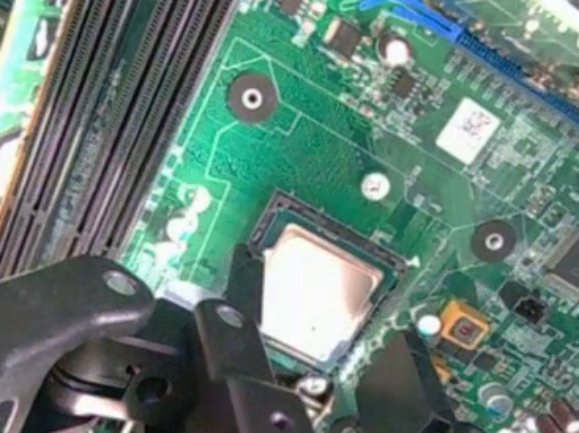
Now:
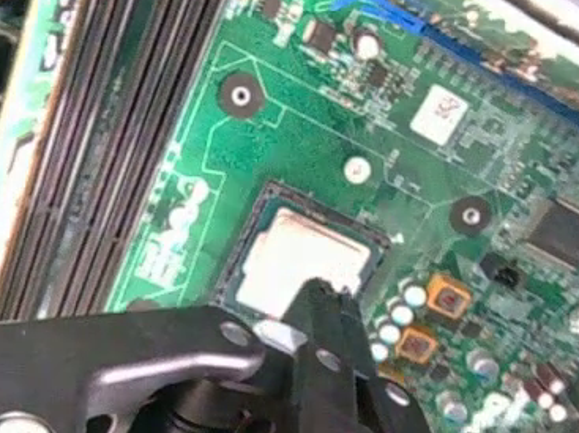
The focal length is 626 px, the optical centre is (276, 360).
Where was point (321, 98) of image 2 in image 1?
[340, 106]
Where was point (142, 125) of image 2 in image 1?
[143, 122]
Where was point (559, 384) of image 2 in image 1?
[575, 424]
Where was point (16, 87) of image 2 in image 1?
[1, 75]
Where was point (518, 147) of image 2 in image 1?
[550, 170]
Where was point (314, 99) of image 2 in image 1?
[333, 107]
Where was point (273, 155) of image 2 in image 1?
[284, 164]
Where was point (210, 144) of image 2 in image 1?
[215, 149]
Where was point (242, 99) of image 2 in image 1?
[253, 103]
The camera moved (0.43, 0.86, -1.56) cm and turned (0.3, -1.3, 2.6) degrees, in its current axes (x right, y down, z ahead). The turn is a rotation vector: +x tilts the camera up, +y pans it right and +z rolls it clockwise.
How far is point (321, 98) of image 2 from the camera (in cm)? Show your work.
In image 1: (340, 106)
Lens distortion: small
Without the rotation = (340, 106) rotated by (-0.3, 1.3, -2.6) degrees = (343, 106)
Disparity in x = 343 − 321 = 22 px
Pixels from centre = 343 − 276 = 67 px
Depth = (focal length × move right − pixels from centre × move ahead) ÷ disparity = (626 × 0.43 − 67 × (-1.56)) ÷ 22 = (269.18 − (-104.52)) ÷ 22 = 373.7 ÷ 22 = 17.0 cm
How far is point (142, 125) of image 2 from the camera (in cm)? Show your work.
In image 1: (143, 122)
Lens distortion: small
Without the rotation = (143, 122) rotated by (-0.3, 1.3, -2.6) degrees = (148, 133)
Disparity in y = 133 − 125 = 8 px, too small to triangulate
Depth ≈ 17.1 cm
